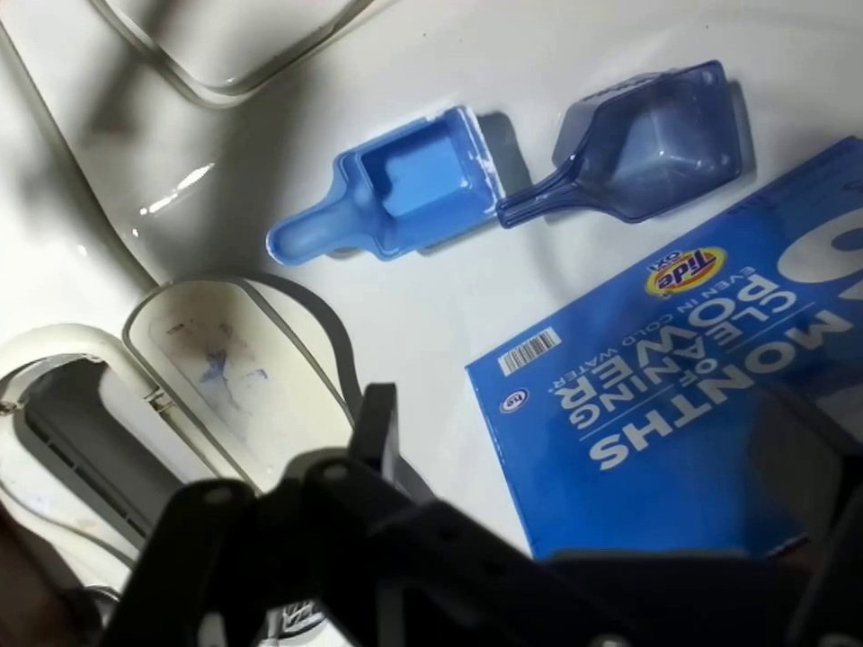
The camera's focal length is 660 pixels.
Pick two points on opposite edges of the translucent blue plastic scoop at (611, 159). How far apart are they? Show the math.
Real span ≈ 13.2 cm
Opposite edges: (498, 207), (733, 108)
Span in the image = √((733 - 498)² + (207 - 108)²) = 255 px
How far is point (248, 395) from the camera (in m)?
0.41
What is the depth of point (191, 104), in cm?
37.5
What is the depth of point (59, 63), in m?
0.38
